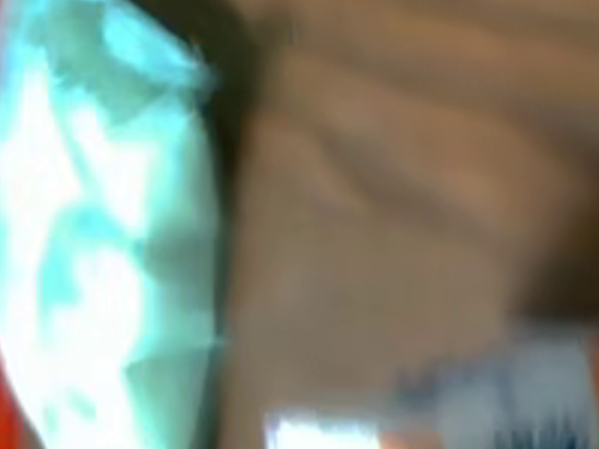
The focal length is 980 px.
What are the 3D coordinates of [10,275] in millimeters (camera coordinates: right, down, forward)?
(-65, 12, 227)

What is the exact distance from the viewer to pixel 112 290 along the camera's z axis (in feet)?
0.651

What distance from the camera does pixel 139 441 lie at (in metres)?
0.211

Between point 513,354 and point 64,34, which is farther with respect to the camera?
point 64,34

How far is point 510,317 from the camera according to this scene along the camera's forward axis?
153mm

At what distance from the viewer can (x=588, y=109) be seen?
137 mm

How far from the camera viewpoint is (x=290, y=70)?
18.4 centimetres

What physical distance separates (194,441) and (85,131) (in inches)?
2.89

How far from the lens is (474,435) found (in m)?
0.114

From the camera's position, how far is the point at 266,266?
0.199 meters

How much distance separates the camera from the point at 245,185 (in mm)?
200

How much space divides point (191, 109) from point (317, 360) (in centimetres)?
5.4

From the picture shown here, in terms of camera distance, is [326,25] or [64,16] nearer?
[326,25]

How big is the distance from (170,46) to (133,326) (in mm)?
56

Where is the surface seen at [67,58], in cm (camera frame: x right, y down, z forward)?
(-4.6, -3.3, 20.1)

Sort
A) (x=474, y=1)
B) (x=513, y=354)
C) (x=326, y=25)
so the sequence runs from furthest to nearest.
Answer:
(x=326, y=25) > (x=474, y=1) > (x=513, y=354)

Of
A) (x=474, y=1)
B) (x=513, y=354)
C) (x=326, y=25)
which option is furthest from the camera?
(x=326, y=25)

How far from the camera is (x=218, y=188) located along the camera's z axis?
202mm

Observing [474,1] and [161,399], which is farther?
[161,399]

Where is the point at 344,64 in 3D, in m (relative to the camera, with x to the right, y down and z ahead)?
(0.008, -0.028, 0.173)

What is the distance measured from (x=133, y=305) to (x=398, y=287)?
57mm

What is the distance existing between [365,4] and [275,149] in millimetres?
37
